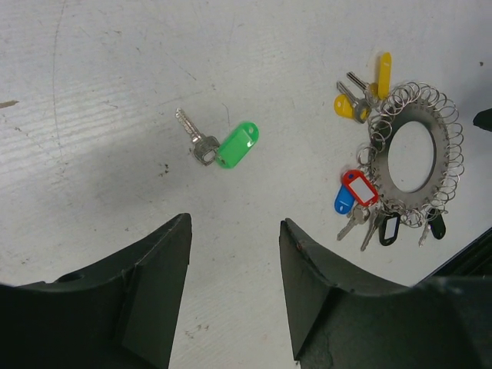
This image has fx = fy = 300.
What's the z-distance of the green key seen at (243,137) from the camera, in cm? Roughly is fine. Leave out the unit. 27
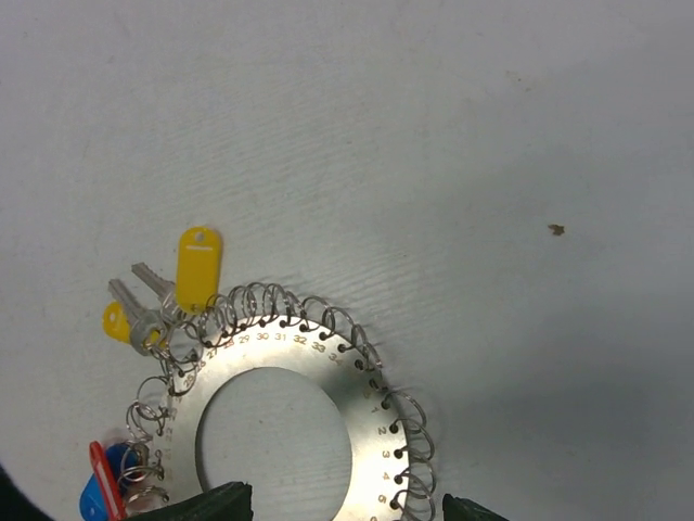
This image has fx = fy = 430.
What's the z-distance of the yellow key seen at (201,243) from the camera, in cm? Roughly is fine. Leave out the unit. 23
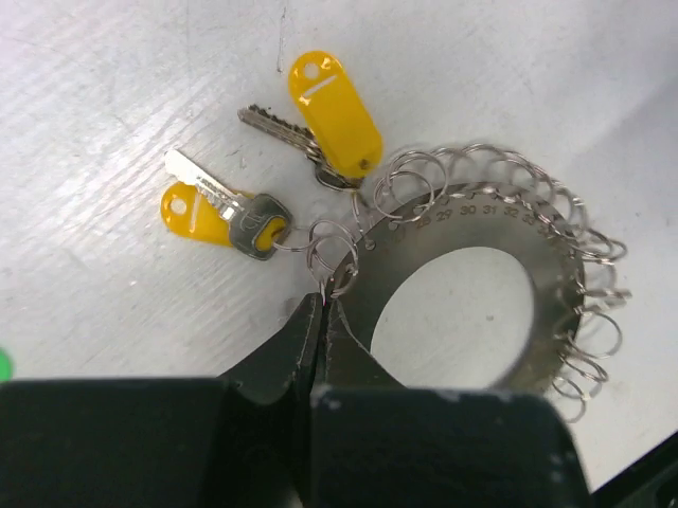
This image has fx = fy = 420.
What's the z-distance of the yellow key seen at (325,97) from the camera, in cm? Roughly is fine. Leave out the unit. 15
